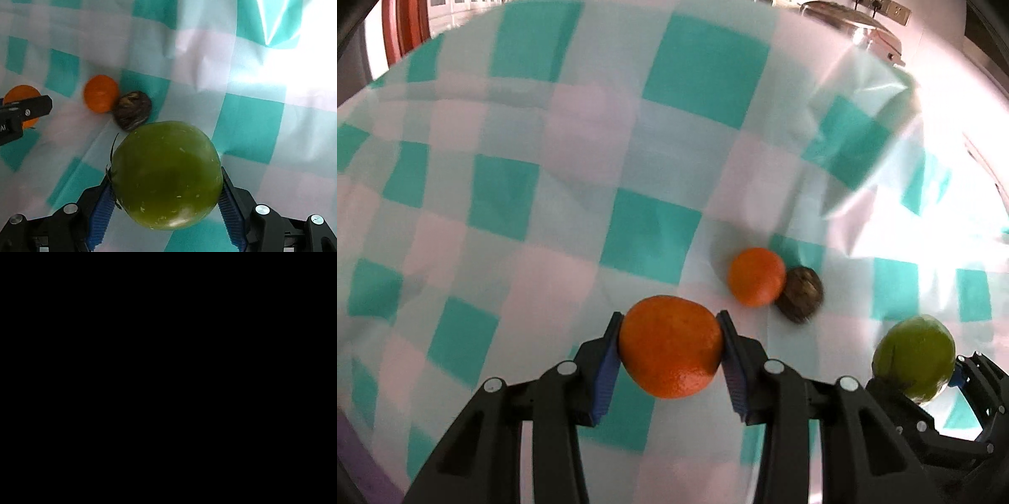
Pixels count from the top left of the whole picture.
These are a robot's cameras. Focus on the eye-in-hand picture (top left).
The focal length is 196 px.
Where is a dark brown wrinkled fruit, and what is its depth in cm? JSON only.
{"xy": [133, 111], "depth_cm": 18.4}
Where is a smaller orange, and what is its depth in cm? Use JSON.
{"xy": [100, 93], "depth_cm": 18.4}
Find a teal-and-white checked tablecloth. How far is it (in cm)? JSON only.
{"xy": [275, 119], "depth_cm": 14.7}
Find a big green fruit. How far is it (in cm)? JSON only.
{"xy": [167, 174], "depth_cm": 8.1}
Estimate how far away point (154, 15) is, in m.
0.166
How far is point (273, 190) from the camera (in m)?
0.119
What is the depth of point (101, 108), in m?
0.190
